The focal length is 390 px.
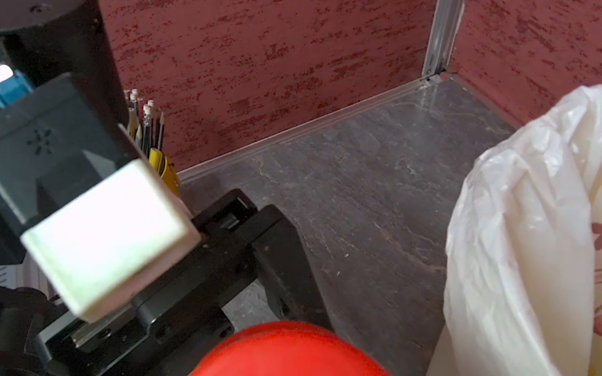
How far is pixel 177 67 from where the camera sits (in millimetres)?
592

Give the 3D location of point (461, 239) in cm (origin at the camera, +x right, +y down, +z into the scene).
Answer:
(9.3, 2.9, 22.6)

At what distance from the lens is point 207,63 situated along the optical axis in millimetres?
611

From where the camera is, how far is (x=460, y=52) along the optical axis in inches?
30.91

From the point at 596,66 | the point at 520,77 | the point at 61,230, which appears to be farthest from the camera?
the point at 520,77

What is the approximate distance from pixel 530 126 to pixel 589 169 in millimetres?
56

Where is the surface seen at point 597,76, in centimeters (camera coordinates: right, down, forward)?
(40.7, -13.8, 56.8)

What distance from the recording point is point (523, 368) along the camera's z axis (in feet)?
0.49

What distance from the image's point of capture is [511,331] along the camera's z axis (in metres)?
0.15

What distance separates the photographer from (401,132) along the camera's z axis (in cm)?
67.7

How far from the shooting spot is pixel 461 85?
2.551ft

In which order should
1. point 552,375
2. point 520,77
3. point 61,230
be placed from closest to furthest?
point 61,230, point 552,375, point 520,77

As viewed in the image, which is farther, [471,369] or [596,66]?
[596,66]

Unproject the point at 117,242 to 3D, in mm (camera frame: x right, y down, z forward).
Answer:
(-43, 12, 87)

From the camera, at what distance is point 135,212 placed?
8.9cm

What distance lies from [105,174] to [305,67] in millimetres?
638

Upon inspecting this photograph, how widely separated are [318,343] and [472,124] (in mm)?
677

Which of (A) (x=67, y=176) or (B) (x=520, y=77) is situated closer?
(A) (x=67, y=176)

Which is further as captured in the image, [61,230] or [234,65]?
[234,65]

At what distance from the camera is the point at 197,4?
21.81 inches

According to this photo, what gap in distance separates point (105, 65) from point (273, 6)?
0.49 metres

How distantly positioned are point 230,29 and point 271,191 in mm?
231

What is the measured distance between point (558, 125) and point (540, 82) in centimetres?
50.5
